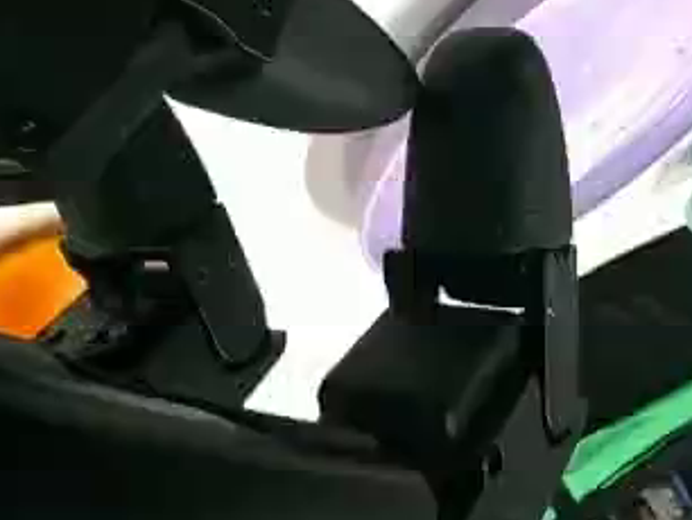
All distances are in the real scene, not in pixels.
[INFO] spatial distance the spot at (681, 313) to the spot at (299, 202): 75.3 cm.
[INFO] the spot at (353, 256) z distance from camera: 37.3 cm.
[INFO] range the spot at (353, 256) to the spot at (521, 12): 15.9 cm.
